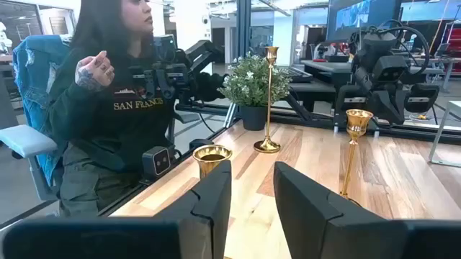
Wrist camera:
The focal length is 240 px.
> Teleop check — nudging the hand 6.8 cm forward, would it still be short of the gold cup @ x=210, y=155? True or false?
True
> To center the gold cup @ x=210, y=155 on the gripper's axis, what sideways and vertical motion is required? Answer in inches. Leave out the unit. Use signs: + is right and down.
-1.1, 1.4
